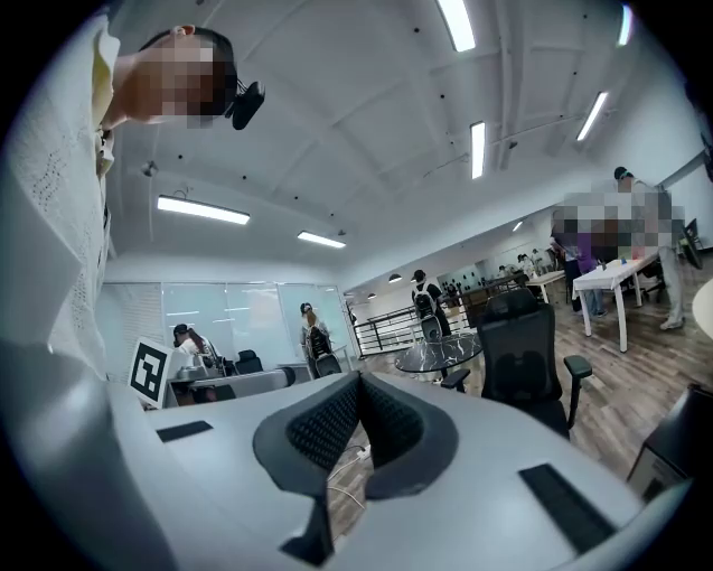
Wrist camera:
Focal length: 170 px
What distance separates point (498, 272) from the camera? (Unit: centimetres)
around 476.7 cm
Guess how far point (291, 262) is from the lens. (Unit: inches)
around 179.9 in
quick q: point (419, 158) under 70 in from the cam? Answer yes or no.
no
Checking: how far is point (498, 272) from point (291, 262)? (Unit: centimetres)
around 676.2 cm
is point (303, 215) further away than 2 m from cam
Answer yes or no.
yes
